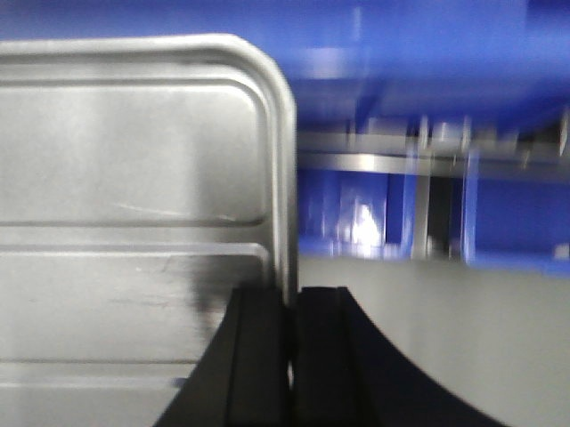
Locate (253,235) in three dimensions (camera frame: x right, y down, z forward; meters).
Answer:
(-0.008, 0.010, 0.119)

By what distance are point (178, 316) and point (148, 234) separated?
0.081 ft

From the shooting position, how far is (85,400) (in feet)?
0.431

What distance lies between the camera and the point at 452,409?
0.064 metres

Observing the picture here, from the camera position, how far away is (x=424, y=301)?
101.6 cm

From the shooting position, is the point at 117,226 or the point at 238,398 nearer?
the point at 238,398

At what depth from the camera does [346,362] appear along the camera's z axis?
83 millimetres

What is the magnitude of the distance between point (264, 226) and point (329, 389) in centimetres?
5.1

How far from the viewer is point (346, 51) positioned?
6.12 inches

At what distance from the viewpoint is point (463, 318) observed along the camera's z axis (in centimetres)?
101.9

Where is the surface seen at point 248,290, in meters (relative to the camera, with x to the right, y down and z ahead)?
(-0.008, 0.022, 0.105)

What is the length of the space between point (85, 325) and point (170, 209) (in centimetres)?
4.3

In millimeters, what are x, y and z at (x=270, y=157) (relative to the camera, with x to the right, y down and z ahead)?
(-4, -11, 116)

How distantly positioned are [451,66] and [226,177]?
9.5 centimetres

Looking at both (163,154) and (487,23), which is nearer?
(163,154)

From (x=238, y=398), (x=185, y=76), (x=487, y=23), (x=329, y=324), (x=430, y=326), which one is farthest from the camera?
(x=430, y=326)

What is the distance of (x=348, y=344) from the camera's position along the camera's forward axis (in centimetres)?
8.6

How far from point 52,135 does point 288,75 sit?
0.267 feet

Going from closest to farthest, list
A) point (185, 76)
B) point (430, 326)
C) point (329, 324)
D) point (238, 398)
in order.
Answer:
1. point (238, 398)
2. point (329, 324)
3. point (185, 76)
4. point (430, 326)

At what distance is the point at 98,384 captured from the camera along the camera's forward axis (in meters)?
0.130

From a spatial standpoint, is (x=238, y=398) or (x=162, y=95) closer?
(x=238, y=398)

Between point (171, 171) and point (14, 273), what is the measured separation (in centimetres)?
5.5

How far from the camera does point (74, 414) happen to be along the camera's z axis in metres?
0.132
